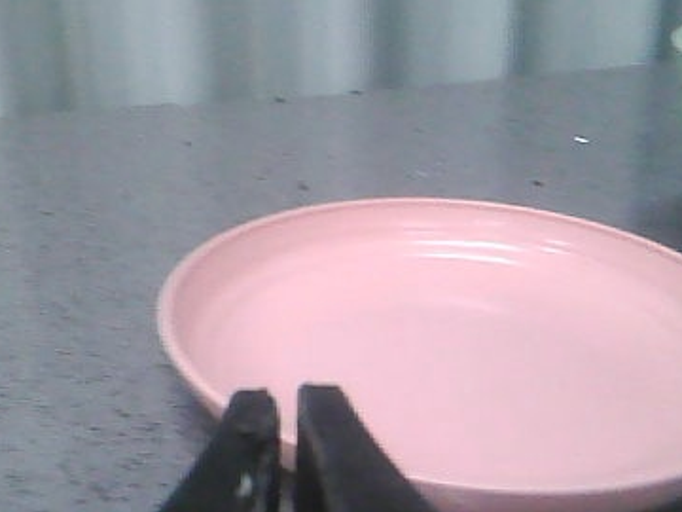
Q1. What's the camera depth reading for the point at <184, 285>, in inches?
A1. Approximately 13.2 in.

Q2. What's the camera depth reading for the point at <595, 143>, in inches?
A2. Approximately 24.2 in.

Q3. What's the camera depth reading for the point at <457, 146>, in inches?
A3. Approximately 23.7 in.

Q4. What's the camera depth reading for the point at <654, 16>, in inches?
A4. Approximately 31.5 in.

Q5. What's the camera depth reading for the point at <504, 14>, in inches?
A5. Approximately 29.5 in.

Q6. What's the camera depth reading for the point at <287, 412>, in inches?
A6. Approximately 11.9 in.

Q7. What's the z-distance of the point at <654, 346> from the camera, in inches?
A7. Approximately 13.3 in.

